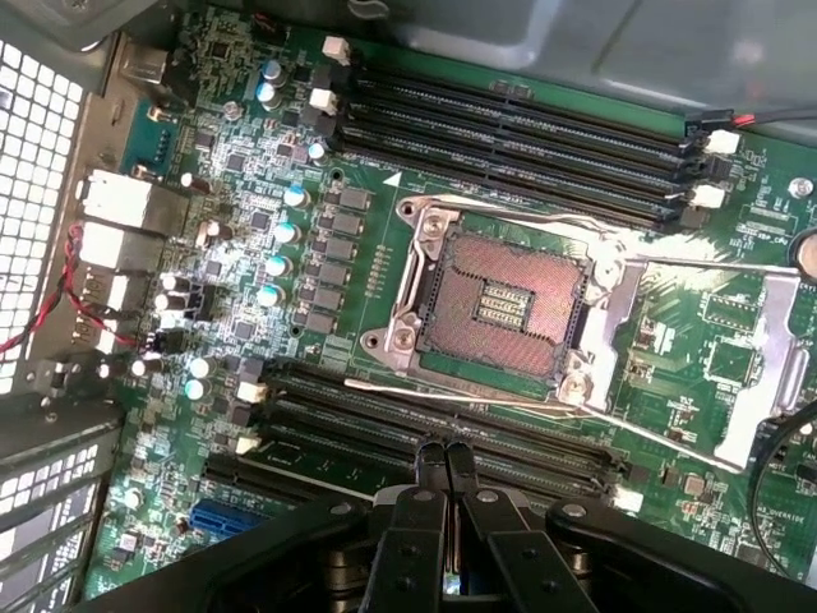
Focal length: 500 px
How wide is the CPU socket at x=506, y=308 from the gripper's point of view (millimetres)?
Around 58 mm across.
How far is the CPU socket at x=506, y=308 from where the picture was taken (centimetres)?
The camera is 20.1 cm from the CPU socket at x=506, y=308.
